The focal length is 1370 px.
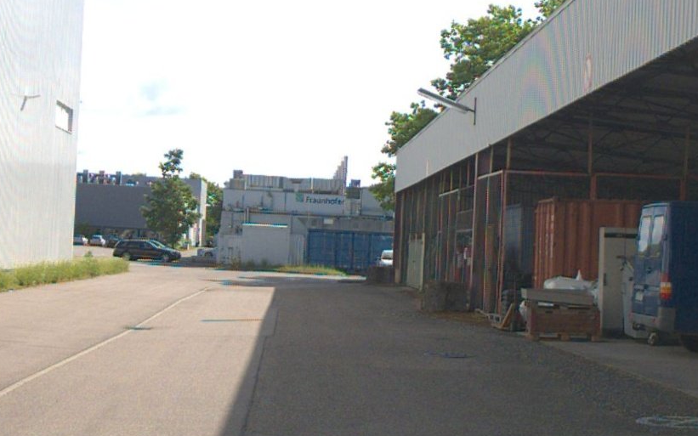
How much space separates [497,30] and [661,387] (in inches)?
2089

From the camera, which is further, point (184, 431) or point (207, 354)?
point (207, 354)

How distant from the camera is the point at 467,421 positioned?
487 inches

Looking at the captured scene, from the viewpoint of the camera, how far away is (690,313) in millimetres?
21046

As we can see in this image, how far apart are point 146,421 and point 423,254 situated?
39564 millimetres

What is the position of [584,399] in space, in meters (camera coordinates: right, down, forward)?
(2.49, 1.83, 14.69)

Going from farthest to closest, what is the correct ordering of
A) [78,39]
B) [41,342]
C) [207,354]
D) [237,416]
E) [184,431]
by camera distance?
1. [78,39]
2. [41,342]
3. [207,354]
4. [237,416]
5. [184,431]

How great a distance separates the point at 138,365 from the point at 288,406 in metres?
4.80

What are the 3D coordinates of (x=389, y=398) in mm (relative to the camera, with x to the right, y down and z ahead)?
(412, 1765, 14106)

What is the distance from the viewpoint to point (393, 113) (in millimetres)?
72062

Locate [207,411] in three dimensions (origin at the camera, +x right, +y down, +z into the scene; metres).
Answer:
(-1.30, 1.70, 12.57)

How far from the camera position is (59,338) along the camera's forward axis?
70.3 ft

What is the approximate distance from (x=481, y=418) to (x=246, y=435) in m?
2.51

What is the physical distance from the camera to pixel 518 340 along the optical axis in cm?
2380

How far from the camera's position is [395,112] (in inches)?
2844

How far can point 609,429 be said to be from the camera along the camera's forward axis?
12.2 metres

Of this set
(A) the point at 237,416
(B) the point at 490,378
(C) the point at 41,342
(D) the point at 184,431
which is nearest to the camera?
(D) the point at 184,431

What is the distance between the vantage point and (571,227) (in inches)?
1124

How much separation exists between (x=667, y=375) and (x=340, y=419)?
264 inches

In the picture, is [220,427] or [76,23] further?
[76,23]

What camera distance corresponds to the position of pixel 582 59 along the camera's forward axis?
73.4 feet

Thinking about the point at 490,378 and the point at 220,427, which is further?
the point at 490,378

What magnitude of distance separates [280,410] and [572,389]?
4398 millimetres
